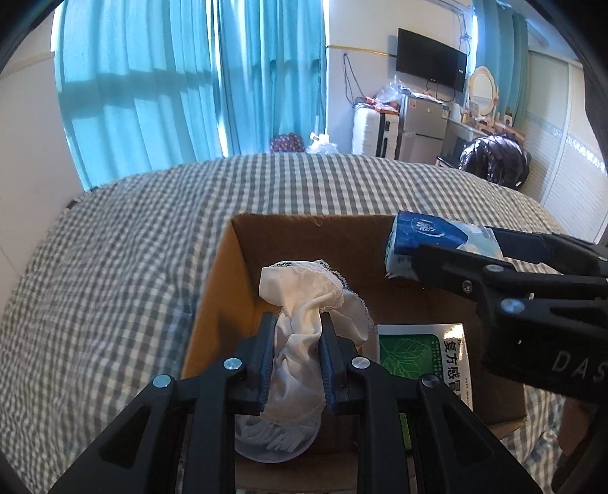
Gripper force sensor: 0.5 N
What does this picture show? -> A black gripper reaches into an open cardboard box holding some items on a checkered bed, with blue curtains, a fridge and a wall-mounted TV in the room behind.
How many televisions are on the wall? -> There is one television on the wall.
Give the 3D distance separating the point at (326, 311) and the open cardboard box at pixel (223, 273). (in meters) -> 0.087 m.
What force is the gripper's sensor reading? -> 0.5 N
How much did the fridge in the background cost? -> The photo can't tell.
